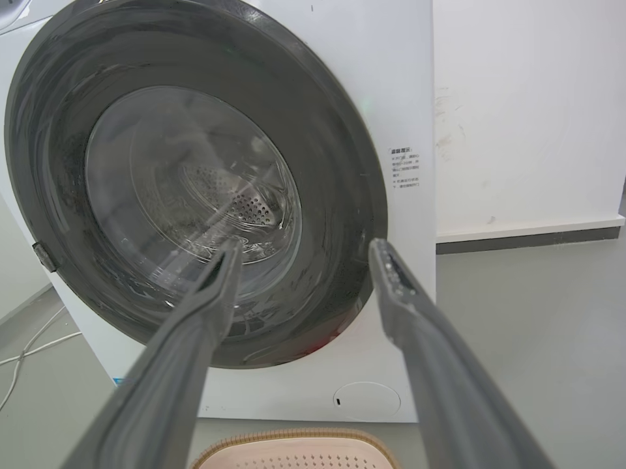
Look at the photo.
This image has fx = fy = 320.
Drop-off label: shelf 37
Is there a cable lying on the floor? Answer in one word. Yes
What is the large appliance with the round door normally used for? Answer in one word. Laundry
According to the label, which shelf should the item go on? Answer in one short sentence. The item should go on shelf 37.
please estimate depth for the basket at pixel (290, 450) 488 millimeters
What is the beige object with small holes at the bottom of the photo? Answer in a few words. A perforated plastic basket
